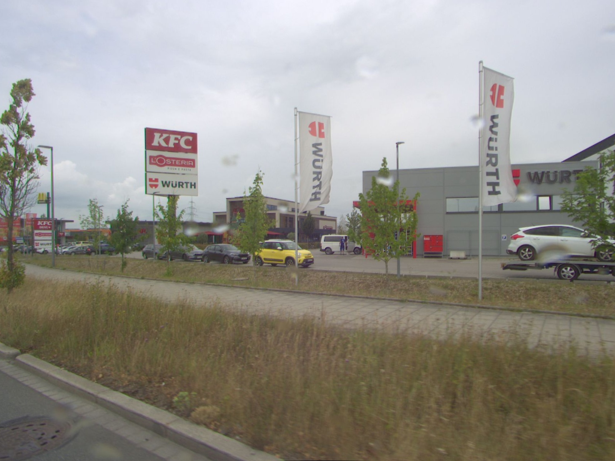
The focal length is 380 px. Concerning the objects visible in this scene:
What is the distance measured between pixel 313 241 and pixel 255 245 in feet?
185

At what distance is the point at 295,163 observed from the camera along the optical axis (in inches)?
592

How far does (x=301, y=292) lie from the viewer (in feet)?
31.5

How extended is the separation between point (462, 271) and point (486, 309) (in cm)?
1330

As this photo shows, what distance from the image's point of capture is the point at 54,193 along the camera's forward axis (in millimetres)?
23942

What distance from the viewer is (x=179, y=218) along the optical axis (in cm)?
2369

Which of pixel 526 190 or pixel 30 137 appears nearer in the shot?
pixel 30 137

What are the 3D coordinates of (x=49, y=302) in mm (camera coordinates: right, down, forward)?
(-5475, 1473, 8223)

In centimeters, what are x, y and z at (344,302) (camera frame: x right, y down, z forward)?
(81, 152, 824)

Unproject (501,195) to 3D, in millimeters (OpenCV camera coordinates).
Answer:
(5907, -1013, 11265)

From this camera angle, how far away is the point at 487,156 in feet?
37.4

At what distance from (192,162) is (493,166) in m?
60.7

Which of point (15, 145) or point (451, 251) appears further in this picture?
point (451, 251)

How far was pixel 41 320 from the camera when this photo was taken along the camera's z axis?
278 inches

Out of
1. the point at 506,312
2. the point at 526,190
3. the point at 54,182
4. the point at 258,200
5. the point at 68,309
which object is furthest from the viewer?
the point at 526,190

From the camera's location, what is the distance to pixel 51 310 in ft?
24.2

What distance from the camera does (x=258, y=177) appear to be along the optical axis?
17661mm

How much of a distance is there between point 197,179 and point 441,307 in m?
63.3

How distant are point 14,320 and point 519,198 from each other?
494 inches

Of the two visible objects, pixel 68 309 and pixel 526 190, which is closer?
pixel 68 309

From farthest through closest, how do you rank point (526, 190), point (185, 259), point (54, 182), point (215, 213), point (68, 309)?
point (215, 213) → point (185, 259) → point (526, 190) → point (54, 182) → point (68, 309)

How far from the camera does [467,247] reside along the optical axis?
2792cm

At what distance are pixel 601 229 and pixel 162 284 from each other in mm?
13225
